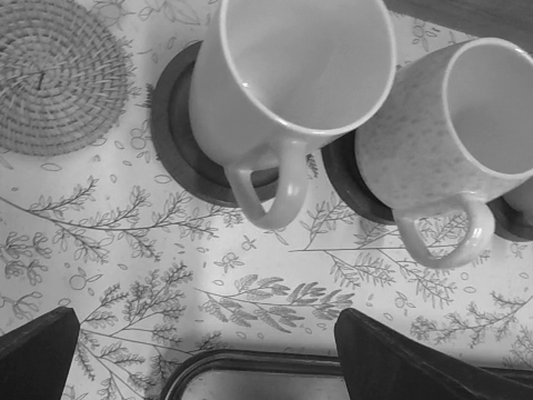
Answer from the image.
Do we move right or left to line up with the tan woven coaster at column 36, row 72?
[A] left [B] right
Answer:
[A]
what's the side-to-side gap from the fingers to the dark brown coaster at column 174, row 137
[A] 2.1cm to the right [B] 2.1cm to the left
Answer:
[B]
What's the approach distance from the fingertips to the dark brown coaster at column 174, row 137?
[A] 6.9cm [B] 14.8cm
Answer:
[B]
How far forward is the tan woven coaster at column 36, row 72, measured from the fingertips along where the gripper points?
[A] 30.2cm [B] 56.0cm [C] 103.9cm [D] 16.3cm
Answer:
[D]
